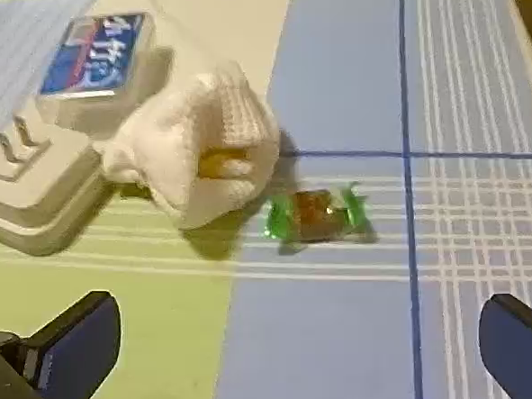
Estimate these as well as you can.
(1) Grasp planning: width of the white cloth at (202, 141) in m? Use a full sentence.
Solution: The real width of the white cloth at (202, 141) is roughly 0.065 meters.
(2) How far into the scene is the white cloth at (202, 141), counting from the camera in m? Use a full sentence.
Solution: In camera coordinates, the white cloth at (202, 141) has a depth of 0.284 meters.
